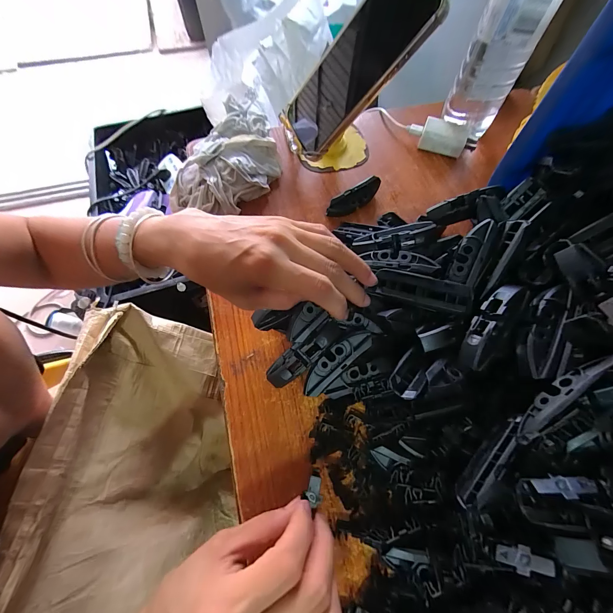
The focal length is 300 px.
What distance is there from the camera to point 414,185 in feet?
1.156

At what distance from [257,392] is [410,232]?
7.57 inches

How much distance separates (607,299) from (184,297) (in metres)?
0.688

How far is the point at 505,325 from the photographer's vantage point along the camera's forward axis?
21.0 centimetres

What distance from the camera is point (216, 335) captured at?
275 millimetres

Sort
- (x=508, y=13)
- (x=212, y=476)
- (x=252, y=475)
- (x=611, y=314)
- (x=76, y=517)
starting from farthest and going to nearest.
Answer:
(x=212, y=476) → (x=76, y=517) → (x=508, y=13) → (x=252, y=475) → (x=611, y=314)

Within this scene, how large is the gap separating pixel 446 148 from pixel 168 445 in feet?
1.873

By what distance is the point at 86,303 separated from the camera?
67.6cm

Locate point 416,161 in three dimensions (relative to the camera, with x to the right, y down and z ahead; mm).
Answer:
(139, -183, 375)

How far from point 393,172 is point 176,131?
0.795 metres

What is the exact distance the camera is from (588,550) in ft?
0.474

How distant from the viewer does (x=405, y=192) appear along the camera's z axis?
1.154 feet

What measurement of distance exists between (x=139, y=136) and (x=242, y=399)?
3.199ft

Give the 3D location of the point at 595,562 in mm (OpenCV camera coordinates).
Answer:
(138, 122, 142)

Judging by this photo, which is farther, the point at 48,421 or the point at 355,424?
the point at 48,421

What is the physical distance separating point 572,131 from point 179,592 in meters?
0.440

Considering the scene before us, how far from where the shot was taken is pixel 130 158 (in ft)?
2.896

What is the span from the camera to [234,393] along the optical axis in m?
0.255

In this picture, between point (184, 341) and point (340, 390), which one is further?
point (184, 341)

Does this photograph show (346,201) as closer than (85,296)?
Yes

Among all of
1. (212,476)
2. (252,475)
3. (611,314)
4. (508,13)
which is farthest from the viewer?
(212,476)

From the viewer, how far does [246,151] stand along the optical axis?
0.335 meters

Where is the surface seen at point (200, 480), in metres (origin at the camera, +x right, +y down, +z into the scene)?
(-0.178, 0.290, 0.496)
